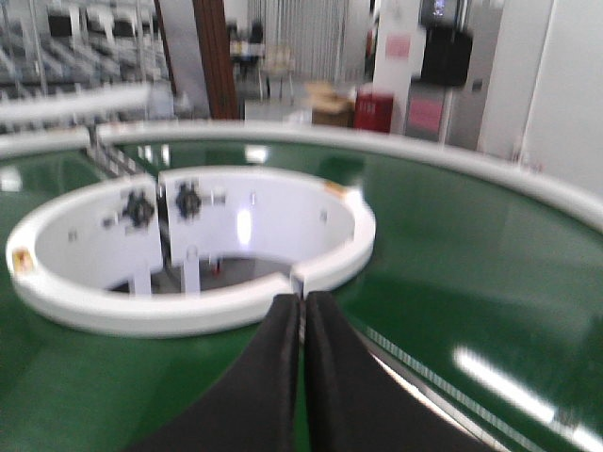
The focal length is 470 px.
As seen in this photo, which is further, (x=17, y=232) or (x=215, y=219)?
(x=215, y=219)

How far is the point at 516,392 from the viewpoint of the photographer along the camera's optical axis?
54.9cm

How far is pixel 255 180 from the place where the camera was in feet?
3.73

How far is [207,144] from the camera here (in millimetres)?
1561

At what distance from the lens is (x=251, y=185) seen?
1.14m

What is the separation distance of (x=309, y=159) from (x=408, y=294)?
0.78 m

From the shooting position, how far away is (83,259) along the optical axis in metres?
0.93

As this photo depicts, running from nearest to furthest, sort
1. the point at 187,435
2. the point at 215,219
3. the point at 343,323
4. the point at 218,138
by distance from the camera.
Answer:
the point at 187,435, the point at 343,323, the point at 215,219, the point at 218,138

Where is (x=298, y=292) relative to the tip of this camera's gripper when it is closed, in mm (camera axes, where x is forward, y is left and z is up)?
(580, 4, -92)

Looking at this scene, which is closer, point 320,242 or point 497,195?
point 320,242

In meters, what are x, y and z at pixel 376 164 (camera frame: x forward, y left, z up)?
(1.406, -0.230, 0.144)

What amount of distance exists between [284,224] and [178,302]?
1.779 ft

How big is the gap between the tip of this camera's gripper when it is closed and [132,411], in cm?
45.3

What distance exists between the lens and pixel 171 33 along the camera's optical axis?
7.289 feet

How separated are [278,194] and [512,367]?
0.67 metres

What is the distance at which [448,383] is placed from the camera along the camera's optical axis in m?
0.56

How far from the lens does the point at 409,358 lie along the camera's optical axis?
59.6 centimetres

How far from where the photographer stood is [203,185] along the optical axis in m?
1.13

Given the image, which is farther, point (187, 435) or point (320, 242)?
point (320, 242)

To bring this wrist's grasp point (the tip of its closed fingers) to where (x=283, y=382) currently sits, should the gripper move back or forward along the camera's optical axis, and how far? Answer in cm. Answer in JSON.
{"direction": "back", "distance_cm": 2.3}

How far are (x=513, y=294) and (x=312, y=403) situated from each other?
0.58 metres

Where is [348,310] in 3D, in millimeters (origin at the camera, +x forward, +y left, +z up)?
(688, -71, -147)

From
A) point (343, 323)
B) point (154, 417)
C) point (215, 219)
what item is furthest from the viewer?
point (215, 219)

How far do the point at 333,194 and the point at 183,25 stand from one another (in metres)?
1.41

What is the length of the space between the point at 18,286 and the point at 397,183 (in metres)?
0.90

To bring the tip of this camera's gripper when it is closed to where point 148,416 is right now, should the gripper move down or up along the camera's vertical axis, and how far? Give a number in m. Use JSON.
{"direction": "down", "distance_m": 0.186}

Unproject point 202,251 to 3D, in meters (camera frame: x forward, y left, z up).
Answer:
(1.187, 0.252, -0.103)
